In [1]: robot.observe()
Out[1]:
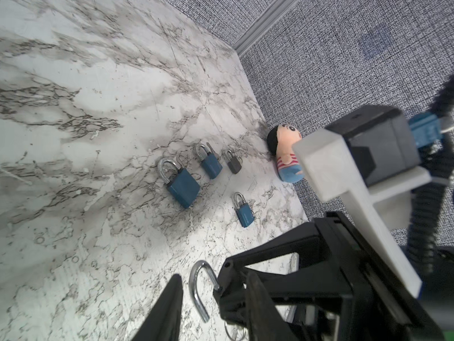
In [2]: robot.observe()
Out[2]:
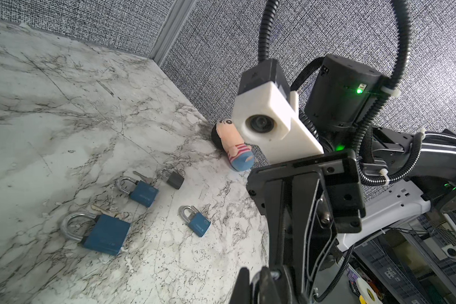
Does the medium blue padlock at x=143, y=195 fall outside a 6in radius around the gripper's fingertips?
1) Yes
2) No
1)

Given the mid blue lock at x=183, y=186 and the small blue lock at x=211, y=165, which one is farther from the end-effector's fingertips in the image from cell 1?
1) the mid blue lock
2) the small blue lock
2)

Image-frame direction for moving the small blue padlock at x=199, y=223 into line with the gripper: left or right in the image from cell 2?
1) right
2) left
1)

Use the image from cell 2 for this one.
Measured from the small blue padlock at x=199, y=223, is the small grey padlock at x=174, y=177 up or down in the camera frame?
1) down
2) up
2)

